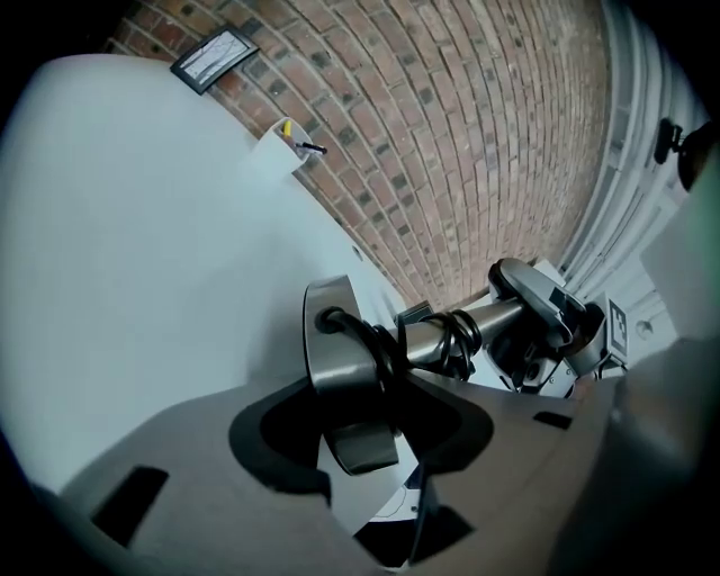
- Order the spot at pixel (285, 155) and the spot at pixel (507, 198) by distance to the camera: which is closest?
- the spot at pixel (285, 155)
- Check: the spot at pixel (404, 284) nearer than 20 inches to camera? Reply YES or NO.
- NO
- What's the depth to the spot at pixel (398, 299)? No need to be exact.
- approx. 30 inches
